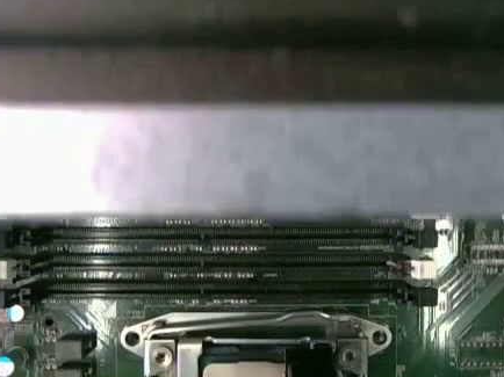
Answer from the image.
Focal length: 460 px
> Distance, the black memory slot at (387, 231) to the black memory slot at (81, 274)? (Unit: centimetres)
Looks like 11.6 cm.
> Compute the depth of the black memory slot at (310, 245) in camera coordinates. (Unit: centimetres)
The depth is 17.5 cm.
